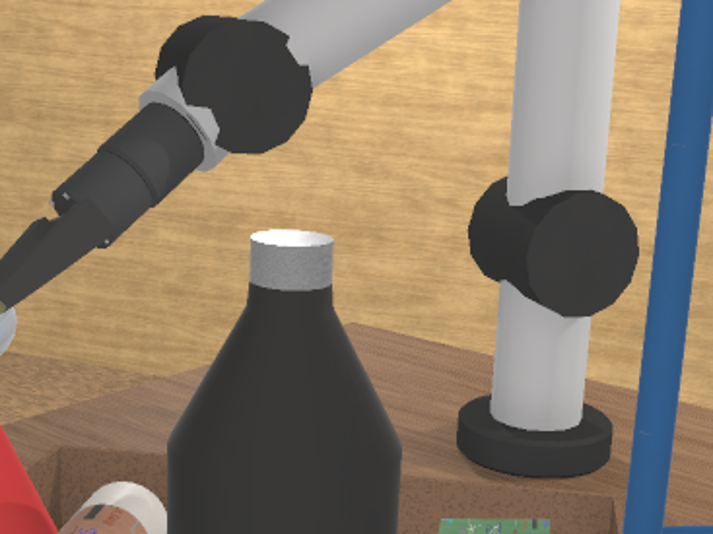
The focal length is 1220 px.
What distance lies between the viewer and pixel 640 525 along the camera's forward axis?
0.362 m

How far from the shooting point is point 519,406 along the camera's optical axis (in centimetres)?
106.8

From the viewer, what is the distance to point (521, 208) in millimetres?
1034

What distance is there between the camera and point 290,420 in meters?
0.425

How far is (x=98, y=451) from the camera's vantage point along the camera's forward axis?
2.859ft

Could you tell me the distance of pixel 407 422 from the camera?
3.863 ft

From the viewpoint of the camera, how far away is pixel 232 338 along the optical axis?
0.445 meters

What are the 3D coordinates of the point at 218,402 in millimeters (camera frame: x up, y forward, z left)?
(-48, 435, 49)

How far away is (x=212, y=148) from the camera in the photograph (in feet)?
3.307

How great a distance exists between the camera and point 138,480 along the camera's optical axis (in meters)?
0.872
